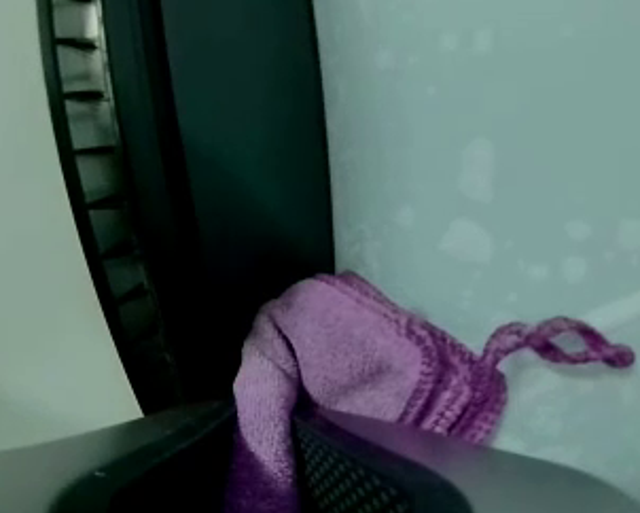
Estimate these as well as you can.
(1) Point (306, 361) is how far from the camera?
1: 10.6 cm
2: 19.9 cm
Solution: 1
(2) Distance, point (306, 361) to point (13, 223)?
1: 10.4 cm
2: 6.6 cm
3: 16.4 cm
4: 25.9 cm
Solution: 3
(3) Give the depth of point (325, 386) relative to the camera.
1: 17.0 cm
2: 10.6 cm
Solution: 2
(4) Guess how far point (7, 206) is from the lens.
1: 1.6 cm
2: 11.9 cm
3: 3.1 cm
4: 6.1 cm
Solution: 2
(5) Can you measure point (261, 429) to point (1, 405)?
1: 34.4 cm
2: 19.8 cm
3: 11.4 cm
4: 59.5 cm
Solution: 2
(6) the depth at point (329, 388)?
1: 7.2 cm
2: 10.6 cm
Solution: 2
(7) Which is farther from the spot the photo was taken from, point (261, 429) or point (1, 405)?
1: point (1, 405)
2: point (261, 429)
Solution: 1
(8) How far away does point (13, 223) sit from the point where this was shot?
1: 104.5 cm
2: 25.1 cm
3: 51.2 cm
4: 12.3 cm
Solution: 4
